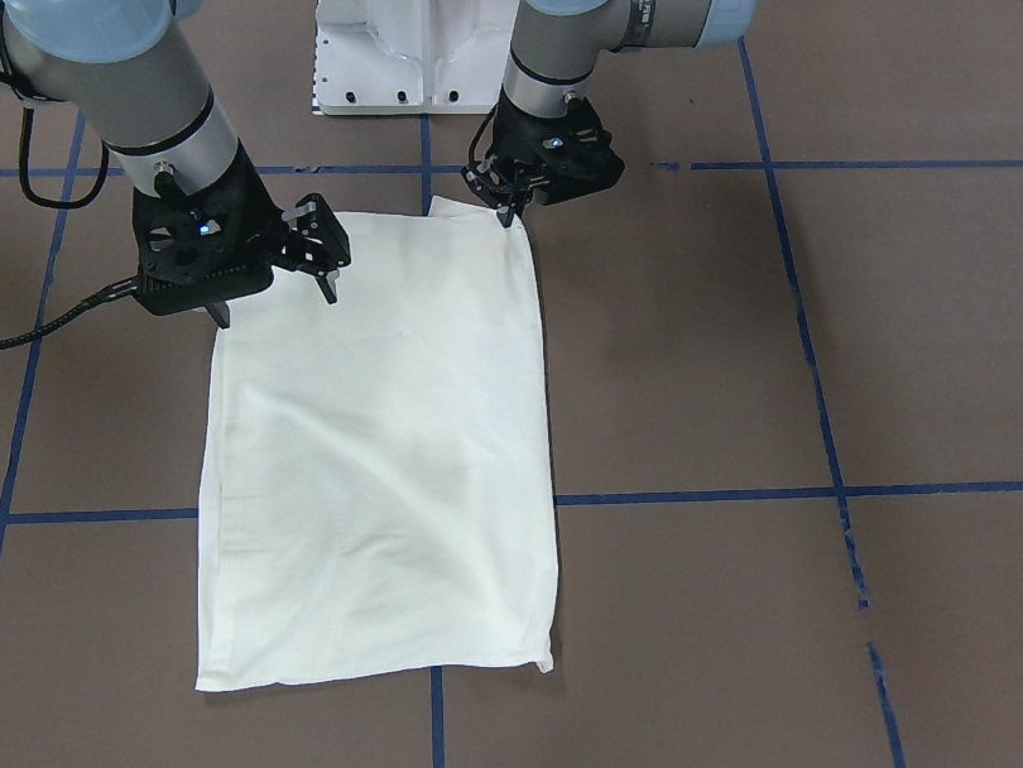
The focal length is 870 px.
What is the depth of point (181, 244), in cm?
55.1
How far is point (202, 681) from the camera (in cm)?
74.6
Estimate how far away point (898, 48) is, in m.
1.118
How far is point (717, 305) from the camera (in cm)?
94.3
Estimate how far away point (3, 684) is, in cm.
75.1
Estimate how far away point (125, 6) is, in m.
0.455
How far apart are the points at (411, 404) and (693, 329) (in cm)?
31.2
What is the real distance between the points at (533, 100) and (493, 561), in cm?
40.8
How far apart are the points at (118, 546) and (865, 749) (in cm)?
69.2
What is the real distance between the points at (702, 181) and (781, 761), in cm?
62.1
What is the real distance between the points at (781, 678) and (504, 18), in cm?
80.8
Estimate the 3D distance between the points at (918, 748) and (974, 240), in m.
0.568
